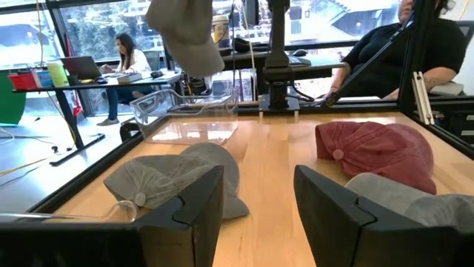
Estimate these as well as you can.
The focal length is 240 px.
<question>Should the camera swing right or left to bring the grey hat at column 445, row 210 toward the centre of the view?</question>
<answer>Right.</answer>
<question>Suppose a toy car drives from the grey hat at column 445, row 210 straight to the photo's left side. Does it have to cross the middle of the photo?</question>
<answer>Yes.</answer>
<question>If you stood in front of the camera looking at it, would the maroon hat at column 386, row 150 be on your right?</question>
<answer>No.</answer>
